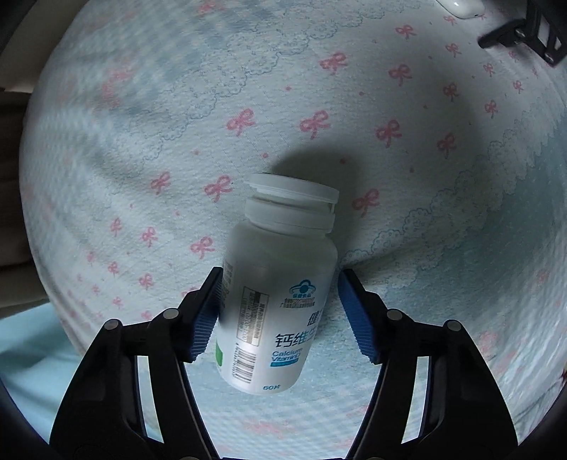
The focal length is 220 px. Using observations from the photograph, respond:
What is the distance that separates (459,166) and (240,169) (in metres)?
0.125

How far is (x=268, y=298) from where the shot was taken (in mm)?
76

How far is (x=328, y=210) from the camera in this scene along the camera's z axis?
84mm

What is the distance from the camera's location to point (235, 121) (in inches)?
4.10

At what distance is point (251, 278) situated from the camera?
7.7cm

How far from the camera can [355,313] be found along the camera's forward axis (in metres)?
0.085

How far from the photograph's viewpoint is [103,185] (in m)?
0.120

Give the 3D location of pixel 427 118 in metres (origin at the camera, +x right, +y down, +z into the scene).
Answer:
(0.080, -0.056, 0.093)

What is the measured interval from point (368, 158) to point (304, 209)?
0.050 metres

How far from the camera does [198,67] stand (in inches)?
3.97

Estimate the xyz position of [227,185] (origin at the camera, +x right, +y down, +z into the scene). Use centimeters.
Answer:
(-2.9, -1.7, 10.9)

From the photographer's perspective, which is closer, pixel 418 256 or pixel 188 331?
pixel 188 331

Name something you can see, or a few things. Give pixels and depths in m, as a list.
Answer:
- bed cover (142, 142): 0.111 m
- pill bottle (276, 294): 0.076 m

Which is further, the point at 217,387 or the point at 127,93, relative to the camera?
the point at 217,387

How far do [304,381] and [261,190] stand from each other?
0.450 feet

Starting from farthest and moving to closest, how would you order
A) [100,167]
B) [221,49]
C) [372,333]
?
[100,167], [221,49], [372,333]

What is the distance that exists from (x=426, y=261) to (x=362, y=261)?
40mm

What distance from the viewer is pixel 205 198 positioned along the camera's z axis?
112 millimetres
